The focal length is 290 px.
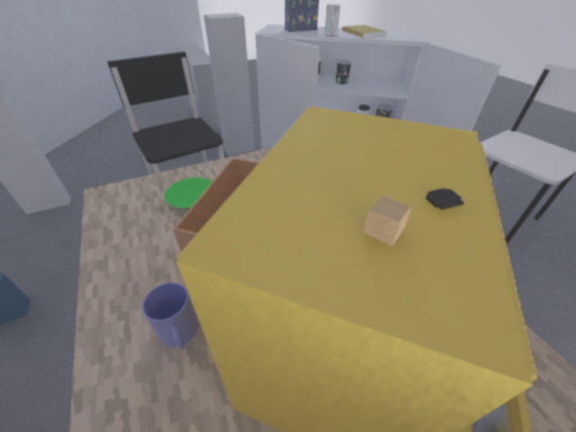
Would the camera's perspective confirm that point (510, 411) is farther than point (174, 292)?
No

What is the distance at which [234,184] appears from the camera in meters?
0.86

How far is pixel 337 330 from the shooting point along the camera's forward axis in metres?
0.24

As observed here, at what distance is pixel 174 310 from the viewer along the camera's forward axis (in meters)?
0.70

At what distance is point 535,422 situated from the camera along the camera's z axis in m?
0.55

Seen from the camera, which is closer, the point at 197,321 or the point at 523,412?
the point at 523,412

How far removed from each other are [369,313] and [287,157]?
24.7 centimetres

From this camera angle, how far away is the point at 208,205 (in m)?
0.73

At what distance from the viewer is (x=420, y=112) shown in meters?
1.45

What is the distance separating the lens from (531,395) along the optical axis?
57.8 centimetres

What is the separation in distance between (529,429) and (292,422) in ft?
1.13

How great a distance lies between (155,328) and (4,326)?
1.29 metres

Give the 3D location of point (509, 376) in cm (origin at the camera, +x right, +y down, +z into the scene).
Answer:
(14.9, 10.8, 19.6)

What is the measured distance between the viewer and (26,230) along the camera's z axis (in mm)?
1788

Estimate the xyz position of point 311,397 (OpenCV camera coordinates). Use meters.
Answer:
(0.029, 0.224, 0.360)

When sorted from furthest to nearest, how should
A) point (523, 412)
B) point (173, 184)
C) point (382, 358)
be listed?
point (173, 184), point (523, 412), point (382, 358)

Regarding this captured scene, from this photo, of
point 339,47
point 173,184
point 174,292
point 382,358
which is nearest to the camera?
point 382,358

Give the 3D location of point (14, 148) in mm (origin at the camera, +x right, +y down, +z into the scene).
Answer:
(-1550, -380, 1655)

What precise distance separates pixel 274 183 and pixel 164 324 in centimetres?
40.5

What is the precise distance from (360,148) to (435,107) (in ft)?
3.86

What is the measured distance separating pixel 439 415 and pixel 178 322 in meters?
0.49

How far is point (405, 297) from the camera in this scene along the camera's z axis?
0.24 m
